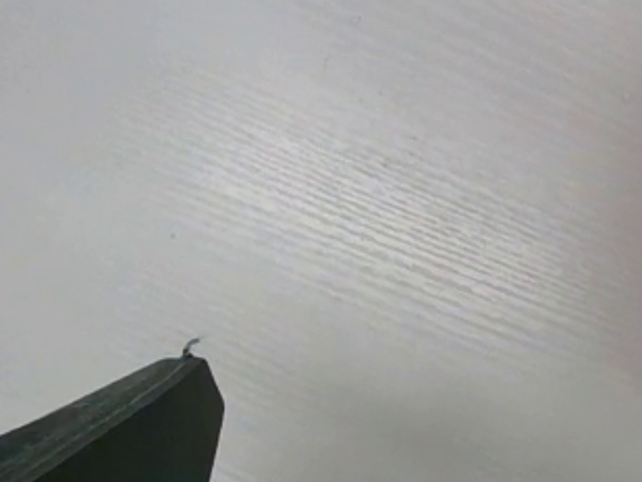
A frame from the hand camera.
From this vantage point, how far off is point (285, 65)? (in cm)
around 30.8 cm
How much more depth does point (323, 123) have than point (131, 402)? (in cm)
around 18.1 cm
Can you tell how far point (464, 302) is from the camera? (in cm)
around 29.7 cm
